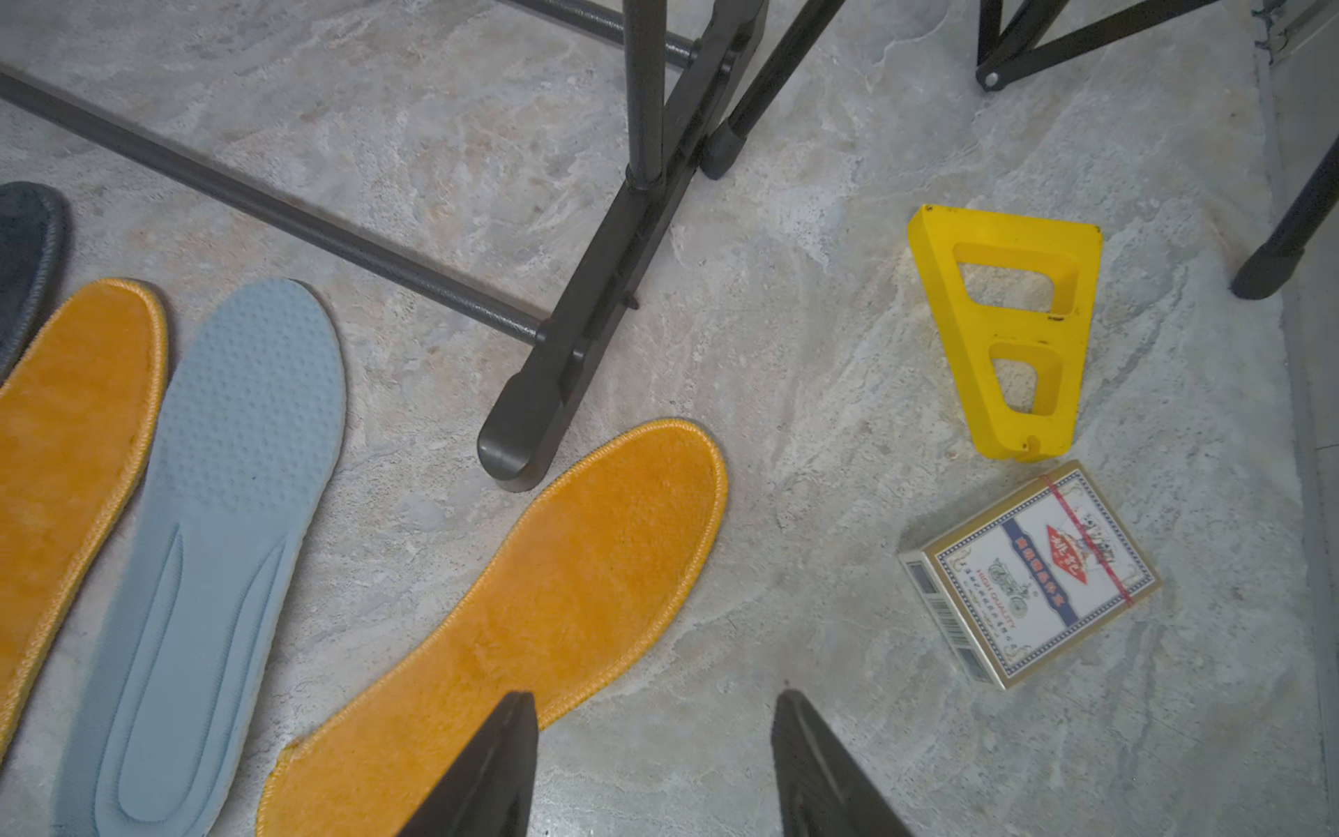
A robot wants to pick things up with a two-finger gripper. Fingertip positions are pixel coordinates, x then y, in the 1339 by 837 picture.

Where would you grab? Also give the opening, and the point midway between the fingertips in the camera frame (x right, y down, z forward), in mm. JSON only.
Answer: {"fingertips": [[962, 483], [1072, 661]], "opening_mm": 83, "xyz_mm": [171, 54, 218]}

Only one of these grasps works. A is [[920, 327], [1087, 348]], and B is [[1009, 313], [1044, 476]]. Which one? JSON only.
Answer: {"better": "A", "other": "blocked"}

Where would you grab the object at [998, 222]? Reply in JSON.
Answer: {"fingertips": [[995, 201], [999, 297]]}

